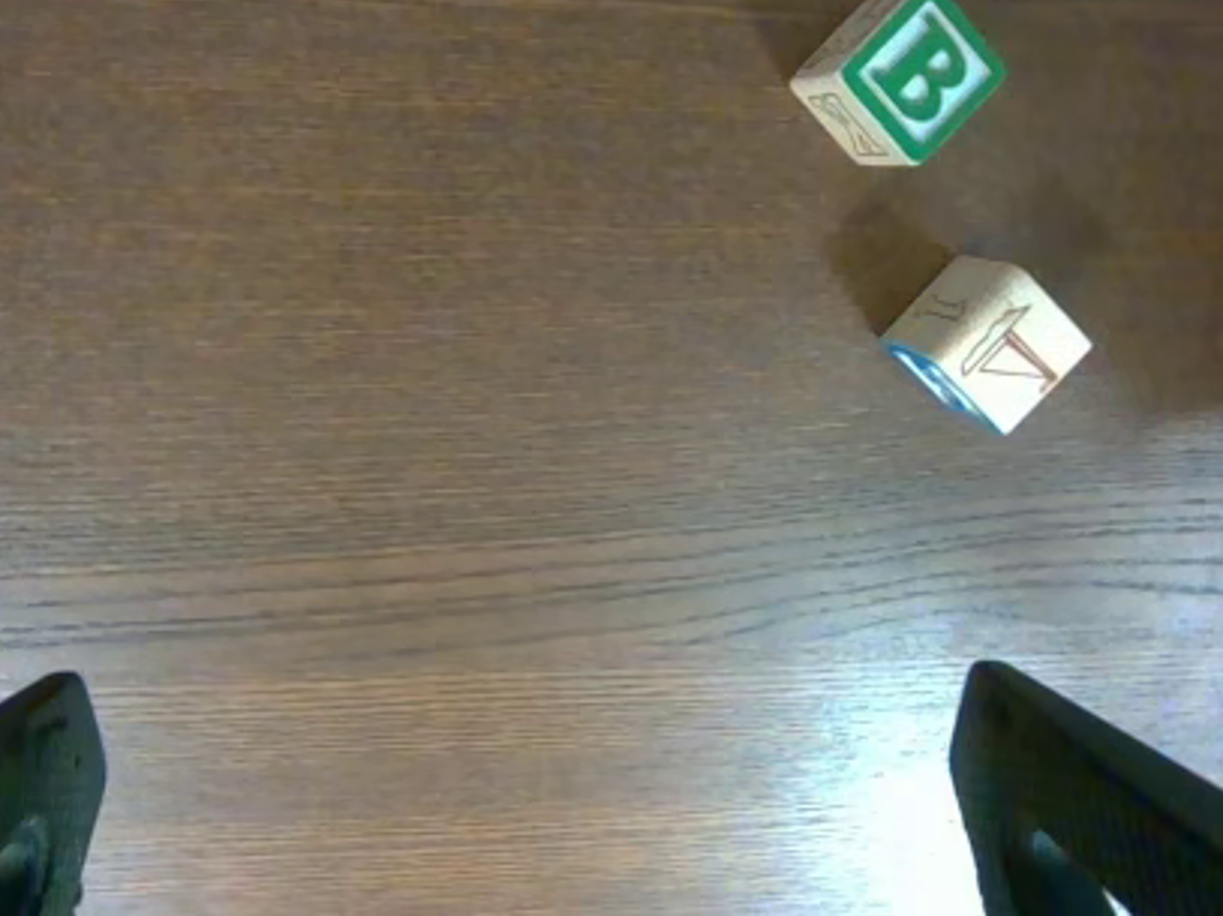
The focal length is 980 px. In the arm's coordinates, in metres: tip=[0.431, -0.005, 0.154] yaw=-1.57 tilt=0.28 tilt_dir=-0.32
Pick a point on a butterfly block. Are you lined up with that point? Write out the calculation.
Butterfly block: at (990, 343)
Going straight down, the gripper lands at: (473, 390)
Error right in the image: about 0.124 m
Error up in the image: about 0.017 m
Image right, in the arm's axes = (cos(yaw), sin(yaw)) = (cos(-1.57), sin(-1.57)) = (0.001, -1.000)
Image up, in the arm's axes = (-sin(yaw), cos(yaw)) = (1.000, 0.001)
Move = error right * image right + error up * image up = 0.124 * (0.001, -1.000) + 0.017 * (1.000, 0.001) = (0.017, -0.124) m
Goal = tip + move = (0.431, -0.005) + (0.017, -0.124) = (0.448, -0.129) m
Distance to move = sqrt(0.017^2 + (-0.124)^2) = 0.125 m
Lined up (within 0.02 m)? 0.125 >= 0.02, so no
